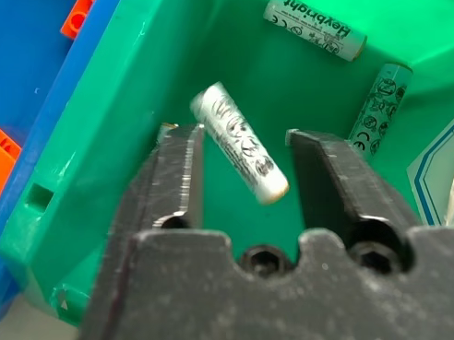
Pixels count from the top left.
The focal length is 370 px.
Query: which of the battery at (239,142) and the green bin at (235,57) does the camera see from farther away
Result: the green bin
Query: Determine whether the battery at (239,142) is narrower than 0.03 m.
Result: yep
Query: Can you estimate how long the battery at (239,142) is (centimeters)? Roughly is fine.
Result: ~5 cm
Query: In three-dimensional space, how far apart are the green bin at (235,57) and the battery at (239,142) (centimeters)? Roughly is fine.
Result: ~7 cm
